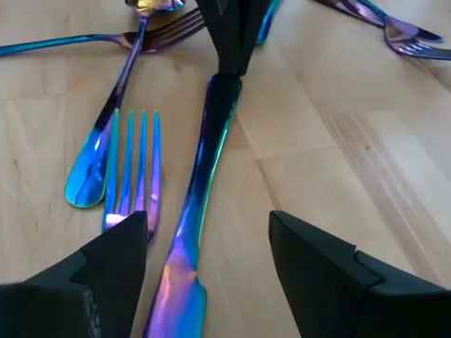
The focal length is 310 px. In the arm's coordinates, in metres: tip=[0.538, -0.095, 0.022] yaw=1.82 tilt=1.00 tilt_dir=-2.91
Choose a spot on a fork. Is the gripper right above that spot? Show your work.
Fork: at (132, 202)
Where the gripper would land: (209, 249)
Error right in the image ≈ -0.034 m
Error up in the image ≈ 0.021 m
Image right, in the arm's axes = (cos(yaw), sin(yaw)) = (cos(1.82), sin(1.82)) = (-0.247, 0.969)
Image up, in the arm's axes = (-sin(yaw), cos(yaw)) = (-0.969, -0.247)
Move = error right × image right + error up × image up = -0.034 × (-0.247, 0.969) + 0.021 × (-0.969, -0.247) = (-0.012, -0.038) m
Goal = tip + move = (0.538, -0.095) + (-0.012, -0.038) = (0.526, -0.133) m
Distance to move = √((-0.012)² + (-0.038)²) = 0.040 m
Lined up (within 0.02 m)? 0.040 ≥ 0.02, so no
